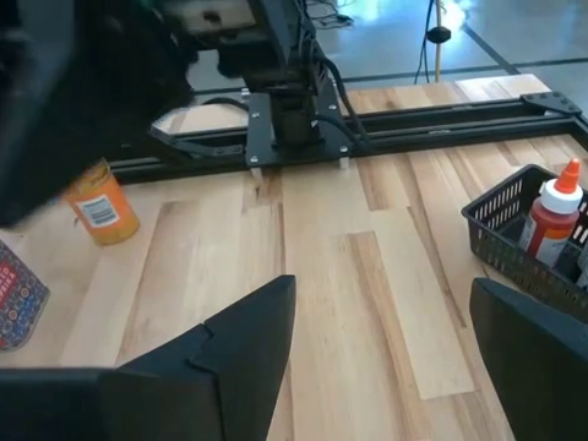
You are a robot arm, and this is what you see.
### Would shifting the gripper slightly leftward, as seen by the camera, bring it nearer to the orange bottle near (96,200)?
Yes

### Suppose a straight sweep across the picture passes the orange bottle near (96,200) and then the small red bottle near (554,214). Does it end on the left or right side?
Right

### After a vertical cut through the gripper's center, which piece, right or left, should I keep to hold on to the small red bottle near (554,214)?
Right

